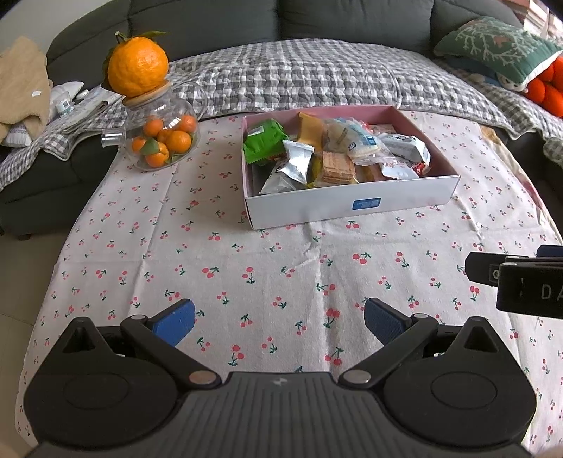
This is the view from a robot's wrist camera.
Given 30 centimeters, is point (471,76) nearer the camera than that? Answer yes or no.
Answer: no
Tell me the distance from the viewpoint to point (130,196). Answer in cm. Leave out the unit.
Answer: 35.3
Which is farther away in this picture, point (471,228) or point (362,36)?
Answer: point (362,36)
